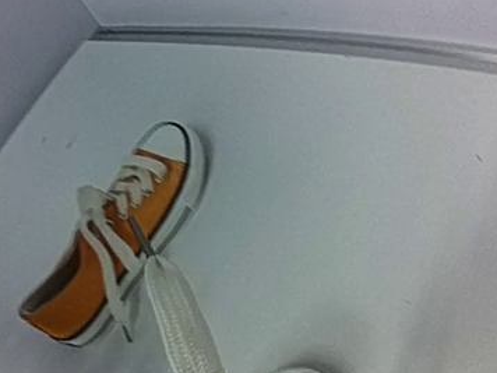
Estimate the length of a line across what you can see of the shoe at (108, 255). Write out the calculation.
Actual size ≈ 24.1 cm
Endpoints: (64, 342), (175, 123)
Apparent size = √((175 − 64)² + (342 − 123)²) = 246 px
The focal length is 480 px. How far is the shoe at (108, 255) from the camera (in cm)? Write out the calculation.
Depth = focal length × actual size / apparent size = 480 × 24.1 / 246 = 47.0 cm
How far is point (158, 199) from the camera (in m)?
0.450
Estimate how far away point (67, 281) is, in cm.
41.3
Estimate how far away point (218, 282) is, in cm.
41.0
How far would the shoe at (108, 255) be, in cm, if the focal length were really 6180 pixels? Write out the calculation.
Depth = focal length × actual size / apparent size = 6180 × 24.1 / 246 = 605.4 cm
